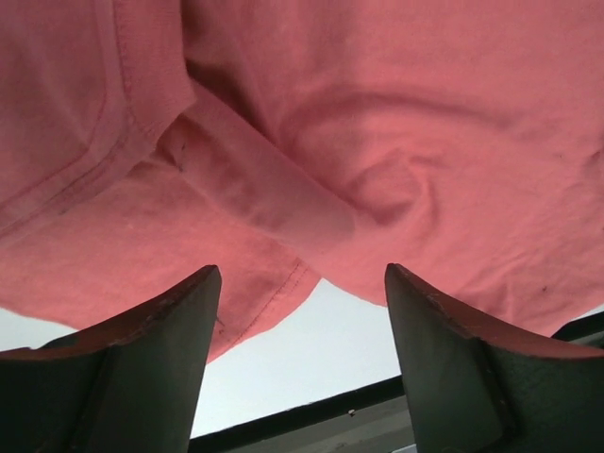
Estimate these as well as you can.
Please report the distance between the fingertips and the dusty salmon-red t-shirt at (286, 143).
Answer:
55 millimetres in a straight line.
